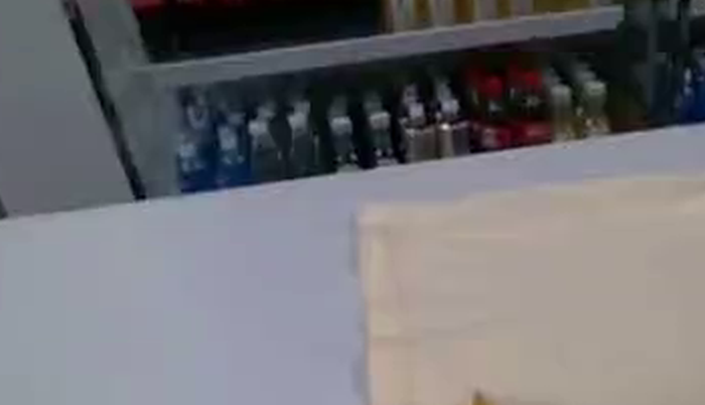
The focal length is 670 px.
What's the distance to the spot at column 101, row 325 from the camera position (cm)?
40.2 centimetres or so.
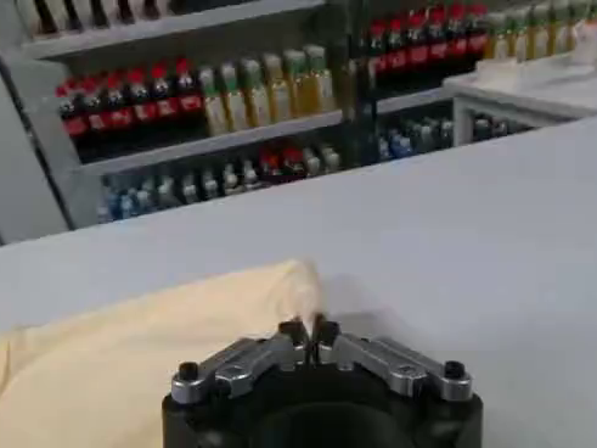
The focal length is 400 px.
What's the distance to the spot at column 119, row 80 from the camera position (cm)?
120.0 centimetres or so.
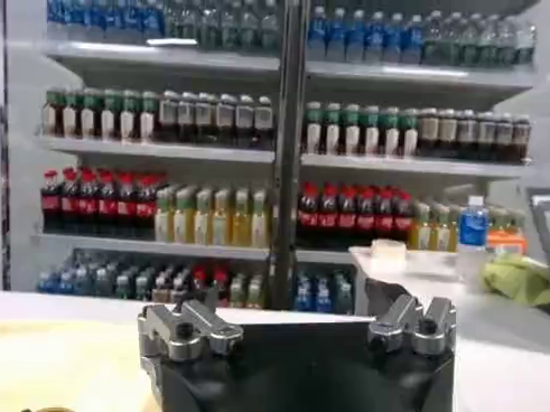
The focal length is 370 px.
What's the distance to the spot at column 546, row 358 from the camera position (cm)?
50.7 centimetres or so.
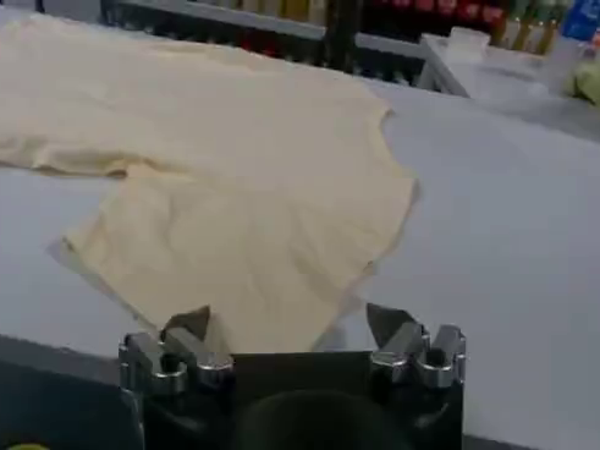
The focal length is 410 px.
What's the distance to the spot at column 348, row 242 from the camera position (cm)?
31.0 centimetres or so.
